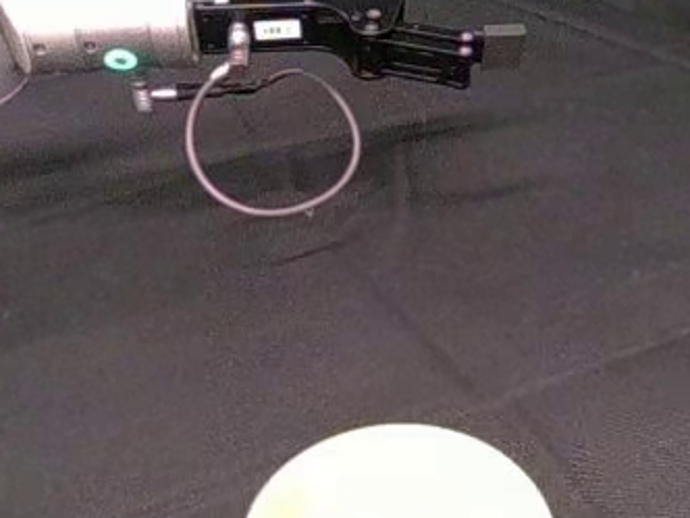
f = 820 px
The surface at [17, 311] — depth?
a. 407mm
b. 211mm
a
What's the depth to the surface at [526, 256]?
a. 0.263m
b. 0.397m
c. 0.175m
b
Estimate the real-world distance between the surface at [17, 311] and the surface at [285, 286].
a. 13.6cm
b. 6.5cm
a
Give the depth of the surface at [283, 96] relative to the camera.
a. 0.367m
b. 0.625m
b
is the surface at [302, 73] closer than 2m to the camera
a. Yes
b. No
a
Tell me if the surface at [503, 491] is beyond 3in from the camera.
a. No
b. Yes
b
